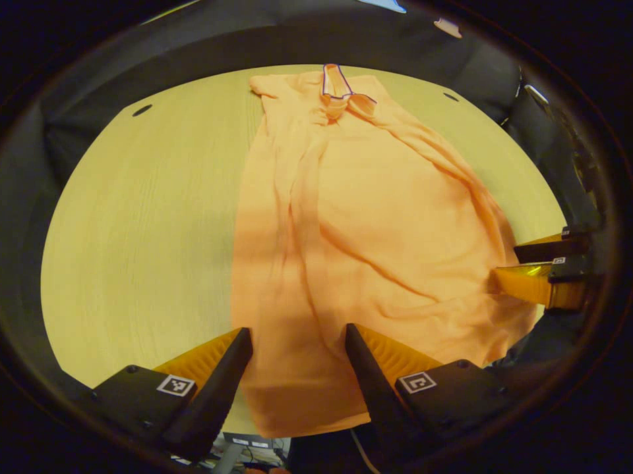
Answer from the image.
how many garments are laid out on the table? there is one garment on the table.
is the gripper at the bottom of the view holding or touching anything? its two fingers are open and seem to be over or against the lower end of the orange fabric, without clearly gripping it.
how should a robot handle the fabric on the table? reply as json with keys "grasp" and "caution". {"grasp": "pinch an edge or corner gently between the fingertips", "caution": "move slowly so it doesn't bunch up or slide off the table"}
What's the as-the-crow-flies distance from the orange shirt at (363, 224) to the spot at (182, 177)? Roughly 20.1 cm.
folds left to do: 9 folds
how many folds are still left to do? there are 9 folds left to do.
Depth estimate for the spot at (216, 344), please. Roughly 10.5 cm.
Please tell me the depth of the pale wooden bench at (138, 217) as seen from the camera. Roughly 16.9 cm.
